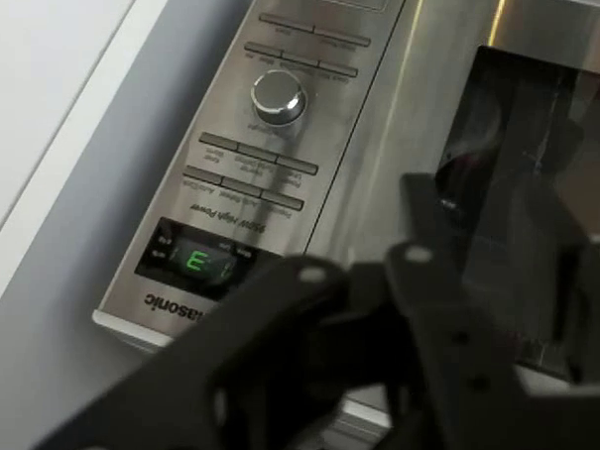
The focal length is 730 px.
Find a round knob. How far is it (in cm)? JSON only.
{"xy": [277, 96], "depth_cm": 38.9}
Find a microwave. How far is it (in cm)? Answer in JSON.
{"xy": [540, 105], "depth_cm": 43.6}
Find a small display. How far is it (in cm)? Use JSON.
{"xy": [201, 261], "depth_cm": 36.6}
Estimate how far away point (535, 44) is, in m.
0.434
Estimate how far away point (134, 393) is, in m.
0.094
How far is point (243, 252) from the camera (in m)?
0.365
